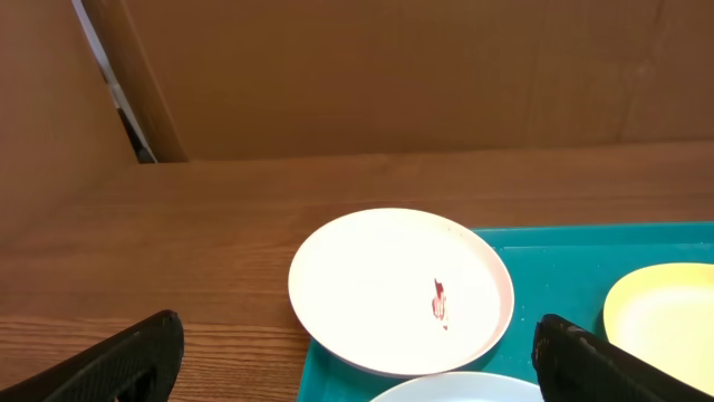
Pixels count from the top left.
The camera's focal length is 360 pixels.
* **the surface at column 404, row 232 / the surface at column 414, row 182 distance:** 6.6 inches
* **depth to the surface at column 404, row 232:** 14.2 inches
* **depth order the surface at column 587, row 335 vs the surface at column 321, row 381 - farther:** The surface at column 321, row 381
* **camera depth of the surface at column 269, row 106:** 25.1 inches
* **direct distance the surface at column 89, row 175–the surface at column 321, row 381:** 22.8 inches
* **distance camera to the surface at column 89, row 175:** 23.9 inches
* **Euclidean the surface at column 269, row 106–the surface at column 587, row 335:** 24.7 inches
